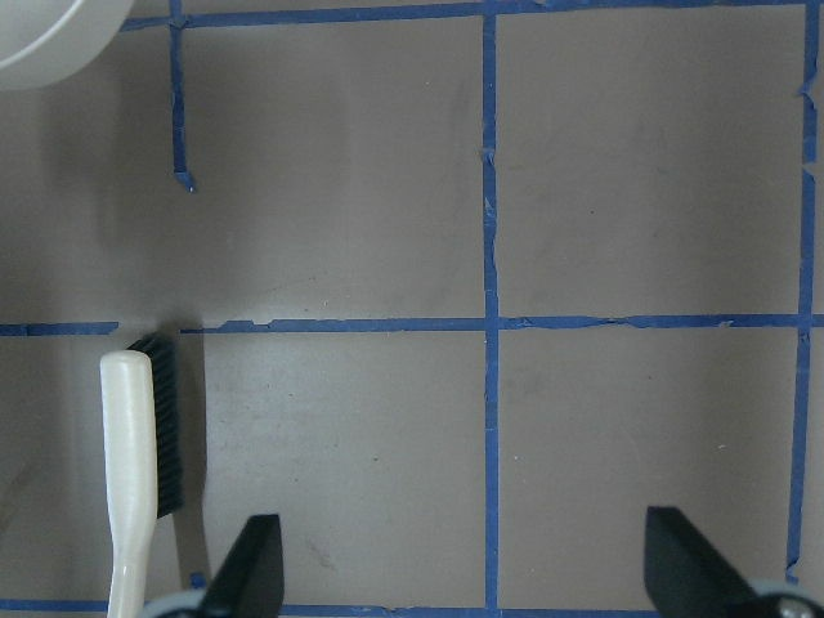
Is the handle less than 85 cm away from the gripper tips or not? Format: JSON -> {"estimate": true}
